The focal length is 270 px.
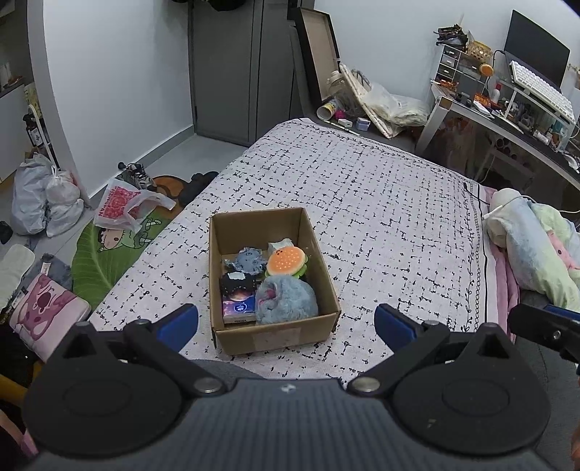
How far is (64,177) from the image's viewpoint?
3.074 ft

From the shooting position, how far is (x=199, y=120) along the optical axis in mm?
1613

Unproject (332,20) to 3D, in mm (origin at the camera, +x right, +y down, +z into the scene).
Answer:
(209, -1018, 912)

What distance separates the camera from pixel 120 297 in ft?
1.227

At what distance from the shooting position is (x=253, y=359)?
0.348 m

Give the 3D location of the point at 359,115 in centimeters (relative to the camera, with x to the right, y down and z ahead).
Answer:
(27.7, -48.8, 93.5)

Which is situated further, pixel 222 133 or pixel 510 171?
pixel 222 133

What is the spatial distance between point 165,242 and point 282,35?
1.199 metres

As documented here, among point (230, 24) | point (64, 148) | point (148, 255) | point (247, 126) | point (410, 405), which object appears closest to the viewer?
point (410, 405)

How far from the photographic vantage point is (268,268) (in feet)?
1.235

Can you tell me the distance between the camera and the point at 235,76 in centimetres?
130.4

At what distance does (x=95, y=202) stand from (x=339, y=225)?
1.243 m

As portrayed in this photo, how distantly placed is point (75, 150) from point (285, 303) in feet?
4.085

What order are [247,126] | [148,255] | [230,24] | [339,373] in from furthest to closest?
1. [247,126]
2. [230,24]
3. [148,255]
4. [339,373]

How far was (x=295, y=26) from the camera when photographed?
74.1 cm

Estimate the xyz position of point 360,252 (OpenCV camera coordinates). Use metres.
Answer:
(0.135, 0.019, 0.486)

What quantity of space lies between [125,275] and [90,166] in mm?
1022

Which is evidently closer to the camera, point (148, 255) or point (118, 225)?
point (148, 255)

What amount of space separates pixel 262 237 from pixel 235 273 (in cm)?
8.7

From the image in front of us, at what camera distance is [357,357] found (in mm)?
352

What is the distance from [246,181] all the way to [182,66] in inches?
49.95

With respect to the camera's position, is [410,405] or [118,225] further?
[118,225]

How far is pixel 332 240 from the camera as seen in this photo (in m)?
0.504
